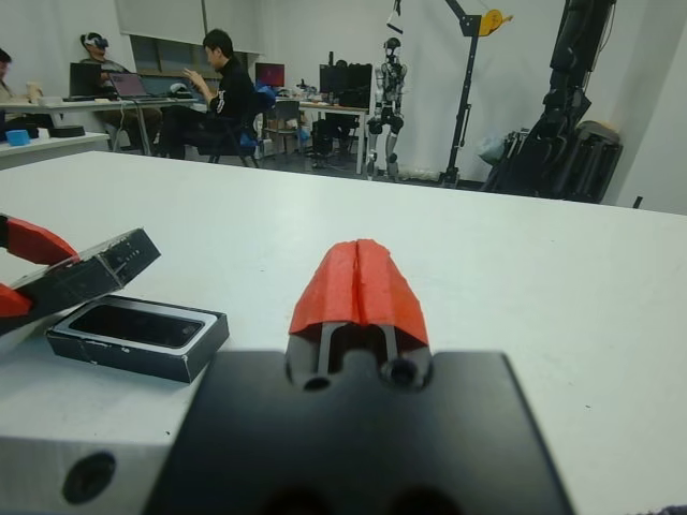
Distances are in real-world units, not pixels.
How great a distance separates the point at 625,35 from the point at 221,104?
3156 mm

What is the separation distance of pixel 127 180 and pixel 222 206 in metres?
0.23

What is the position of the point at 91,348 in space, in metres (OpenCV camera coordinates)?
(-0.174, 0.046, 0.210)

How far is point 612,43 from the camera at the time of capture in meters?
2.53

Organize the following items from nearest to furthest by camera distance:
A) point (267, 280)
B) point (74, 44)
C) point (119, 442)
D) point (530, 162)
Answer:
point (119, 442), point (267, 280), point (530, 162), point (74, 44)

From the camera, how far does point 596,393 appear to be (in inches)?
8.81

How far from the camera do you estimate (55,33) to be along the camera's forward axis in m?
2.41

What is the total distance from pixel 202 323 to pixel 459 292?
238 mm

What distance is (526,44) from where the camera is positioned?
269.3cm

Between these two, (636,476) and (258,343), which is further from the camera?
(258,343)

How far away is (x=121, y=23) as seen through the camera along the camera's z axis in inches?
112.17

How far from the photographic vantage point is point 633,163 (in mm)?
2355

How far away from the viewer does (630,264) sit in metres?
0.41

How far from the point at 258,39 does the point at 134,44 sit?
144.7cm

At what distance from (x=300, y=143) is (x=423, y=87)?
1.43m

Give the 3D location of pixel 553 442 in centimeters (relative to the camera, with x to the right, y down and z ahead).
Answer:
(11.8, 9.8, 18.9)

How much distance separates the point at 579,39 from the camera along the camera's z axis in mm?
1578

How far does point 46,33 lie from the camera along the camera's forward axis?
2.36 meters

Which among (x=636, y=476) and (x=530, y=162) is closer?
(x=636, y=476)

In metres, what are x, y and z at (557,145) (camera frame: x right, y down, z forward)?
(1.228, -0.800, 1.920)

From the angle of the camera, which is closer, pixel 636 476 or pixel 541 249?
pixel 636 476

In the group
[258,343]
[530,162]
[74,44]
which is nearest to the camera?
[258,343]

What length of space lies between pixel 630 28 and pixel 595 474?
11.852 ft
